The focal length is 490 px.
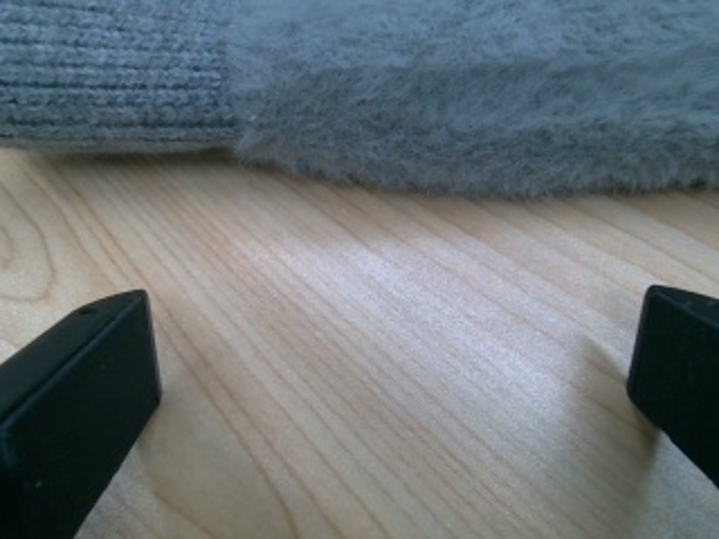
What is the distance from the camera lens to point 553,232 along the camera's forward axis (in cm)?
11.5

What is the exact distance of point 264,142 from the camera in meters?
0.11

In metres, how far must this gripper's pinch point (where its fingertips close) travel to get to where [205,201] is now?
0.05

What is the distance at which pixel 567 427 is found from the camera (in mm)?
95

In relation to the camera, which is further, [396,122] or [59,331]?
[396,122]

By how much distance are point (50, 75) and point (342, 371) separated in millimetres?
82

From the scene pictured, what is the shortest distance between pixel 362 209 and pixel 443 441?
55 mm

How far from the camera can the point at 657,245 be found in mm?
114

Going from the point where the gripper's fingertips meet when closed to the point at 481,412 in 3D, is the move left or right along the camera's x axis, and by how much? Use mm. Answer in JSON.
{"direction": "right", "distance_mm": 18}

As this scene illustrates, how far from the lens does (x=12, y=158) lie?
4.71 inches

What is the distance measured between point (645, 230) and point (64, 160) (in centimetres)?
14.3

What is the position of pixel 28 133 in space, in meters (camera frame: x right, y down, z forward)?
(-0.070, -0.029, 0.100)

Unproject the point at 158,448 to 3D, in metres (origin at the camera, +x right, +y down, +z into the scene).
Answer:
(-0.038, 0.034, 0.090)

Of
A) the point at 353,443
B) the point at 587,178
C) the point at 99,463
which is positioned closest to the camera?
the point at 99,463

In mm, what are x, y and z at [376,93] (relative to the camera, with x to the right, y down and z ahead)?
(3, -36, 100)

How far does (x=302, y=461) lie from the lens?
9.0 centimetres

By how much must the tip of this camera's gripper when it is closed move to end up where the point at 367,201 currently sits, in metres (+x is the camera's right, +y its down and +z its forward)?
(-0.004, -0.025, 0.005)

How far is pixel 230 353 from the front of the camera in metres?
0.10

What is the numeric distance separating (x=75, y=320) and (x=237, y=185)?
0.187 feet

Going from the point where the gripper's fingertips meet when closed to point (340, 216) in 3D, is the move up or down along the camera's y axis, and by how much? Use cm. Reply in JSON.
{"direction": "up", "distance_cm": 2.1}

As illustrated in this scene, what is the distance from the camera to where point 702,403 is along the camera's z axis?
72 millimetres

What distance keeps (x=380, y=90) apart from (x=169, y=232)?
0.06 m

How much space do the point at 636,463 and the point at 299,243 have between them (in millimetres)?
81

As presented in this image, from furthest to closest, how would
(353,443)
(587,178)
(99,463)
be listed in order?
(587,178), (353,443), (99,463)

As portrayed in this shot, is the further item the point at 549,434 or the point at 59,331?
the point at 549,434

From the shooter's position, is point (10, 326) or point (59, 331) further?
point (10, 326)

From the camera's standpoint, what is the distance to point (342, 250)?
111mm
